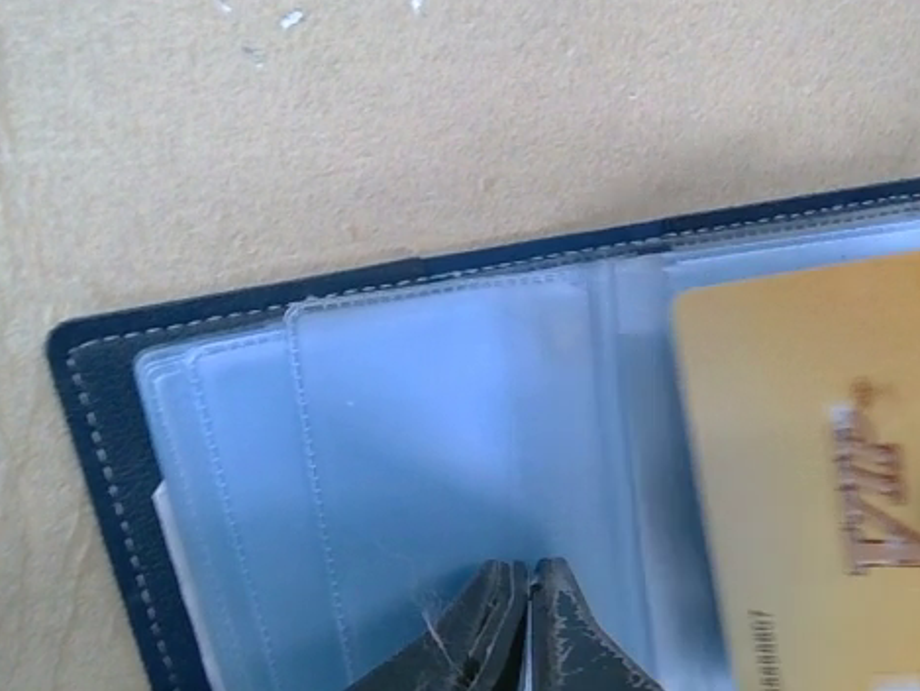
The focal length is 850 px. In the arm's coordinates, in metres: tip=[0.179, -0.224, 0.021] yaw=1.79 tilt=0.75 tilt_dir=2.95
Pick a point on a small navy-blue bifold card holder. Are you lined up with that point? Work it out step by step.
Small navy-blue bifold card holder: at (108, 377)
Going straight down, the gripper lands at: (509, 560)
Gap right in the picture ≈ -0.064 m
Gap up in the picture ≈ 0.037 m
Picture right, in the arm's axes = (cos(yaw), sin(yaw)) = (cos(1.79), sin(1.79)) = (-0.217, 0.976)
Picture up, in the arm's axes = (-sin(yaw), cos(yaw)) = (-0.976, -0.217)
Move = gap right × picture right + gap up × picture up = -0.064 × (-0.217, 0.976) + 0.037 × (-0.976, -0.217) = (-0.022, -0.070) m
Target = tip + move = (0.179, -0.224) + (-0.022, -0.070) = (0.157, -0.294) m
Length of the move = √((-0.022)² + (-0.070)²) = 0.073 m
Lined up (within 0.02 m)? 0.073 ≥ 0.02, so no
